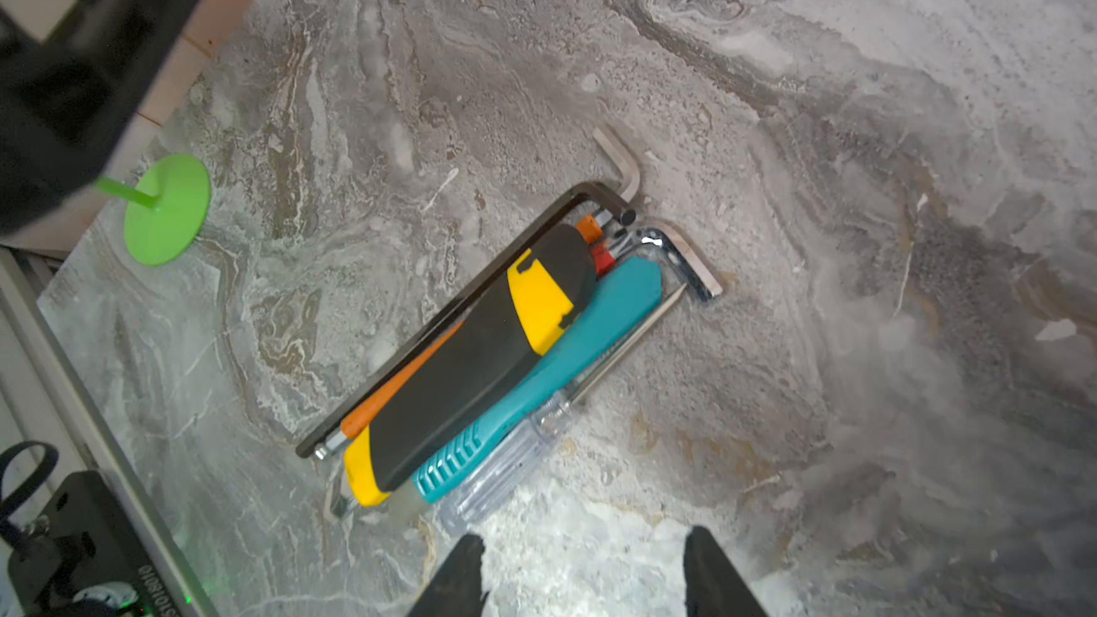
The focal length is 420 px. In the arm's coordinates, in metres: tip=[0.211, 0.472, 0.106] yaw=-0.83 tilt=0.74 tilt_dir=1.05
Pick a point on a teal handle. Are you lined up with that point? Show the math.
Teal handle: pixel (626, 298)
Going straight down, the gripper lands at: (627, 492)
Offset right in the image ≈ 0.004 m
Offset up in the image ≈ 0.077 m
Image right, in the arm's axes = (cos(yaw), sin(yaw)) = (cos(-0.83), sin(-0.83)) = (0.675, -0.738)
Image up, in the arm's axes = (-sin(yaw), cos(yaw)) = (0.738, 0.675)
Move = offset right × image right + offset up × image up = 0.004 × (0.675, -0.738) + 0.077 × (0.738, 0.675) = (0.060, 0.049) m
Target = tip + move = (0.211, 0.472) + (0.060, 0.049) = (0.271, 0.521) m
Length of the move = √(0.060² + 0.049²) = 0.077 m
Lined up (within 0.02 m)? 0.077 ≥ 0.02, so no
